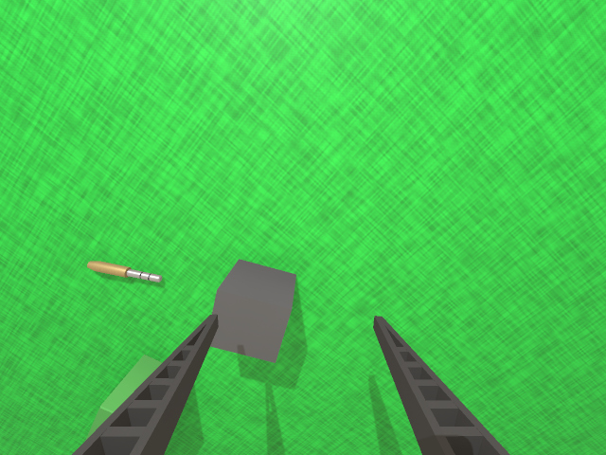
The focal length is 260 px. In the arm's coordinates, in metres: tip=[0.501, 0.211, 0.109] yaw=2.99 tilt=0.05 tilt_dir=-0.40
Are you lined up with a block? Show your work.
Block: at (253, 310)
Where the gripper would land: (301, 263)
Error right in the image: about -0.032 m
Error up in the image: about -0.013 m
Image right, in the arm's axes = (cos(yaw), sin(yaw)) = (cos(2.99), sin(2.99)) = (-0.989, 0.151)
Image up, in the arm's axes = (-sin(yaw), cos(yaw)) = (-0.151, -0.989)
Move = error right * image right + error up * image up = -0.032 * (-0.989, 0.151) + (-0.013) * (-0.151, -0.989) = (0.034, 0.008) m
New position = tip + move = (0.501, 0.211) + (0.034, 0.008) = (0.535, 0.219) m
Length of the move = sqrt(0.034^2 + 0.008^2) = 0.035 m
Lined up (within 0.02 m)? 0.035 >= 0.02, so no
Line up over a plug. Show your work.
Plug: at (121, 271)
Where the gripper would land: (301, 263)
Error right in the image: about -0.160 m
Error up in the image: about -0.010 m
Image right, in the arm's axes = (cos(yaw), sin(yaw)) = (cos(2.99), sin(2.99)) = (-0.989, 0.151)
Image up, in the arm's axes = (-sin(yaw), cos(yaw)) = (-0.151, -0.989)
Move = error right * image right + error up * image up = -0.160 * (-0.989, 0.151) + (-0.010) * (-0.151, -0.989) = (0.160, -0.014) m
New position = tip + move = (0.501, 0.211) + (0.160, -0.014) = (0.661, 0.197) m
Length of the move = sqrt(0.160^2 + (-0.014)^2) = 0.161 m
Lined up before moving (within 0.02 m)? 0.161 >= 0.02, so no
